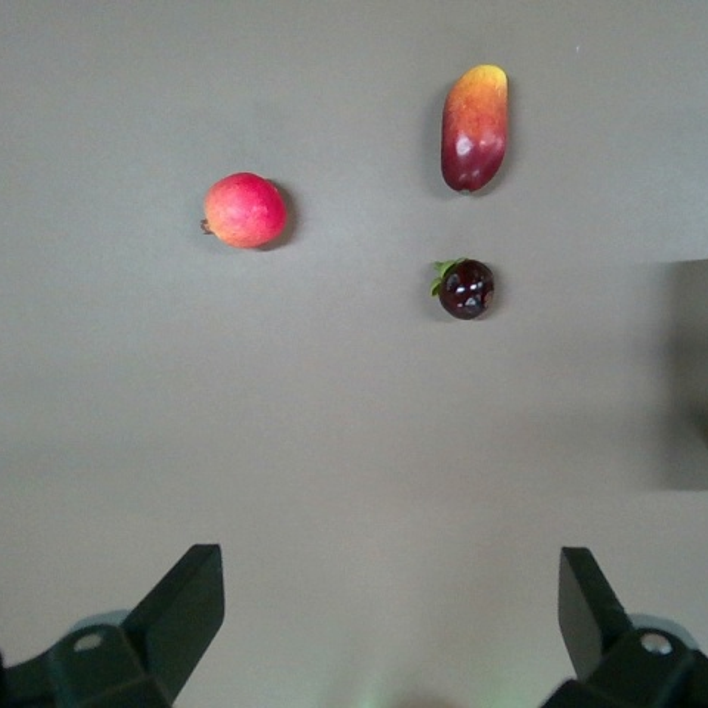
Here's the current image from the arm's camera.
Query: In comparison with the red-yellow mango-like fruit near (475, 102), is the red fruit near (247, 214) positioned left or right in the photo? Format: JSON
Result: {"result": "left"}
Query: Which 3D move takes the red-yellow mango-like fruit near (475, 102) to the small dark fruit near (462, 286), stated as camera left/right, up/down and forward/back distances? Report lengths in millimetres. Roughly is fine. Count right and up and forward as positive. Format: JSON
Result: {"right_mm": -11, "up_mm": -173, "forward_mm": 27}
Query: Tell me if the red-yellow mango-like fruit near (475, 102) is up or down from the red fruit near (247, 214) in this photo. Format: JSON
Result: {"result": "up"}
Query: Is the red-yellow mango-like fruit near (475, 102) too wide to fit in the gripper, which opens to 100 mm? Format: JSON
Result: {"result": false}
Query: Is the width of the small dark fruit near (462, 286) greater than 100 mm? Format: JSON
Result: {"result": false}
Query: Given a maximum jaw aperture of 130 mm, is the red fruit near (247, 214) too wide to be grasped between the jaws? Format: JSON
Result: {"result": false}
